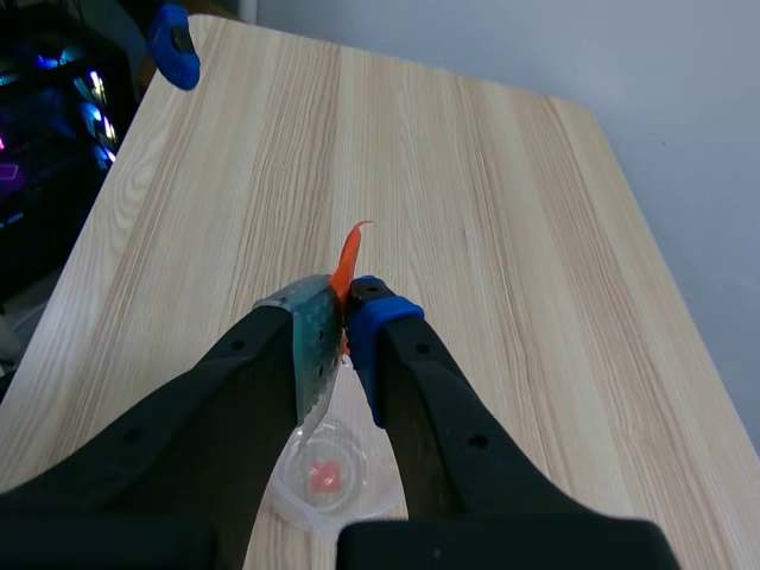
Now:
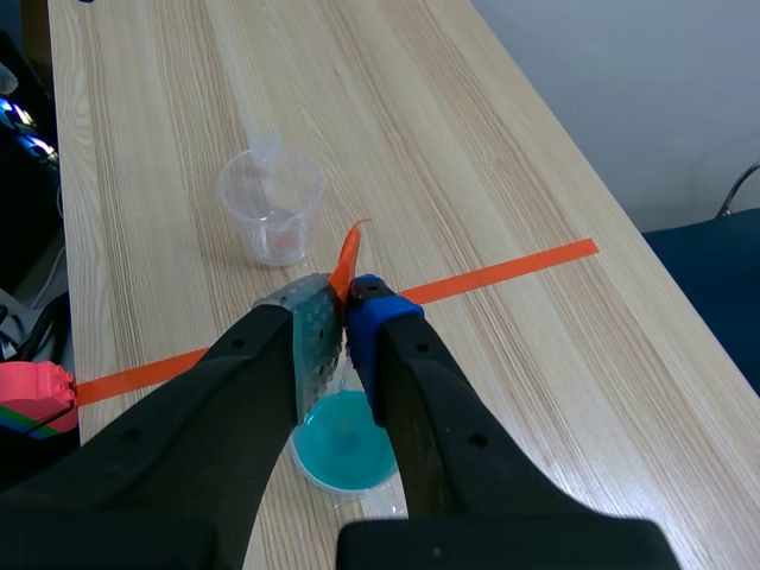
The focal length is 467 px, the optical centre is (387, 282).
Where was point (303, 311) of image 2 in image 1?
on the gripper
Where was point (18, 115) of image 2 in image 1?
[104, 127]
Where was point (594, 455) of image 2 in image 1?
out of view
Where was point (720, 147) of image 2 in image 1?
out of view
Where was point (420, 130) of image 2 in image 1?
[553, 353]
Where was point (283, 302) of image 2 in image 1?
on the gripper
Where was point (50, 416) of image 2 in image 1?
out of view
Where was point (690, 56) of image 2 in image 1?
out of view
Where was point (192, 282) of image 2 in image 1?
hidden
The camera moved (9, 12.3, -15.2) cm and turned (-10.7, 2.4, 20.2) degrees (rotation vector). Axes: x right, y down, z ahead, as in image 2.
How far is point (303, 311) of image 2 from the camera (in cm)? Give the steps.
In image 1: it moves with the camera, so can't triangulate
Depth by eye ≈ 10.7 cm
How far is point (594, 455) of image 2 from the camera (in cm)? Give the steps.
In image 1: out of view, so can't triangulate
Depth by eye ≈ 41.1 cm
